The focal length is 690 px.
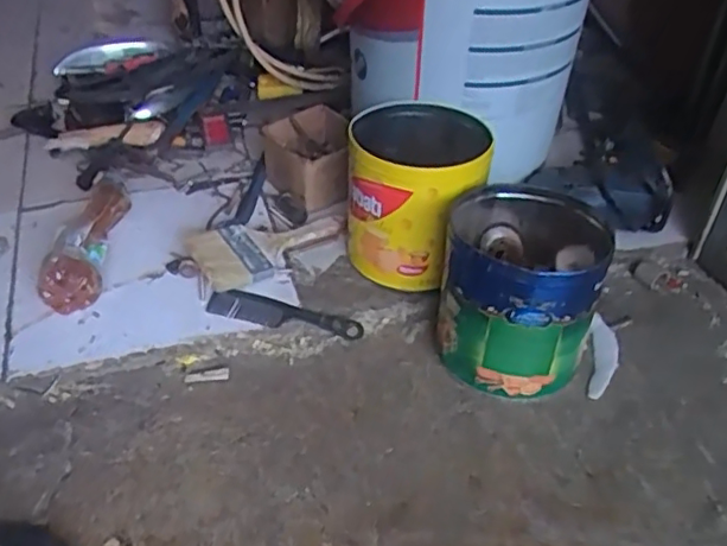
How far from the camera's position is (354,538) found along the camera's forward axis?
0.540 m

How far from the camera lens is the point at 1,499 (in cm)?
56.6

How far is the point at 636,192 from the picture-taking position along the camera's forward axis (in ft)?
2.585

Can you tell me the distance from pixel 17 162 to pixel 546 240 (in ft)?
2.263

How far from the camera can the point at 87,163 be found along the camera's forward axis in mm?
898

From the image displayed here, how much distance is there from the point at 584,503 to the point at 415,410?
0.538 feet

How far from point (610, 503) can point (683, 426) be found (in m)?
0.123

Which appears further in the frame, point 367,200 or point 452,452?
point 367,200

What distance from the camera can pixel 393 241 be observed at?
0.697m

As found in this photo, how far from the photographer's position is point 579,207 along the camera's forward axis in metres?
0.635

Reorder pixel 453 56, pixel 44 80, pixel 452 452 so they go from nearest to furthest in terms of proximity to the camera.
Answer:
1. pixel 452 452
2. pixel 453 56
3. pixel 44 80

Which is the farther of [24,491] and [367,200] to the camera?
[367,200]

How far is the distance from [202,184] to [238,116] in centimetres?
15.1

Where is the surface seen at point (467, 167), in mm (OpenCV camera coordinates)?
(99, -100, 654)

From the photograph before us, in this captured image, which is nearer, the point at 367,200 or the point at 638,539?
the point at 638,539

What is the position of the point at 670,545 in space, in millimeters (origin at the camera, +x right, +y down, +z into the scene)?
(244, 216, 544)

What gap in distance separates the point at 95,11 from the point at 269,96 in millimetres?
580

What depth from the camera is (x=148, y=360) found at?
68.0cm

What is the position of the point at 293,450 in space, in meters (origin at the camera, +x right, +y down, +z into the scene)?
(-0.062, 0.157, 0.606)

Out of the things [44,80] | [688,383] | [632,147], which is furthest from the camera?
[44,80]

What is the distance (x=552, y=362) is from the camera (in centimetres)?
61.9

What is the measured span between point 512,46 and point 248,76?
0.493 m

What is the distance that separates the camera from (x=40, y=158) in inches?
36.03
